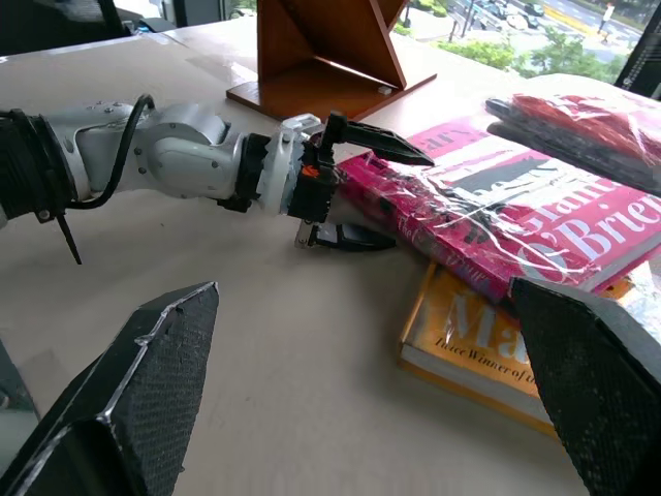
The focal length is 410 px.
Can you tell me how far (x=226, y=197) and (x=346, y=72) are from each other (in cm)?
39.5

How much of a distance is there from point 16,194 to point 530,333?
0.940 ft

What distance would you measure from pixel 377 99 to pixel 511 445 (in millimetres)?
451

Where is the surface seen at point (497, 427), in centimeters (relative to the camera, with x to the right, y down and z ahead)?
(10.3, 10.7, 24.1)

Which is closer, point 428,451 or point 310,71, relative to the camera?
point 428,451

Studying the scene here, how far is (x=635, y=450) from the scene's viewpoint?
0.200ft

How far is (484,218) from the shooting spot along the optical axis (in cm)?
30.4

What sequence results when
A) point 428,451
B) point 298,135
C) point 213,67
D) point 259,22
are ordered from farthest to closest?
point 213,67, point 259,22, point 298,135, point 428,451

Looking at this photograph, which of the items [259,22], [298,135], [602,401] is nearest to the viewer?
[602,401]

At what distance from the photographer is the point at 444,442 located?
23.4 cm

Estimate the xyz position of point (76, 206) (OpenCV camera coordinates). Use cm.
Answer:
(-16.8, -2.8, 27.4)

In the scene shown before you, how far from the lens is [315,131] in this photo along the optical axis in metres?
0.327

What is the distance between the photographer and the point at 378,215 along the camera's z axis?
344 mm

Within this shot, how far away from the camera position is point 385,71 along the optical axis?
0.558 metres

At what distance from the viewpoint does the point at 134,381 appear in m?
0.062

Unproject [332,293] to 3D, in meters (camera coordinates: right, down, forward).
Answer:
(0.005, 0.035, 0.310)

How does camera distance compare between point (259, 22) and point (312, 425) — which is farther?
point (259, 22)

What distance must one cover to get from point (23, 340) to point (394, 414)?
9.57 inches

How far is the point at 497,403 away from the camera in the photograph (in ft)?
0.808

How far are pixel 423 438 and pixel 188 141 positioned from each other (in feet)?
0.783

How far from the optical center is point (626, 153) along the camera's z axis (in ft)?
1.333

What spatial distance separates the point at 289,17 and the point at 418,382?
0.488 metres

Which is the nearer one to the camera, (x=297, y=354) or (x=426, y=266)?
(x=297, y=354)
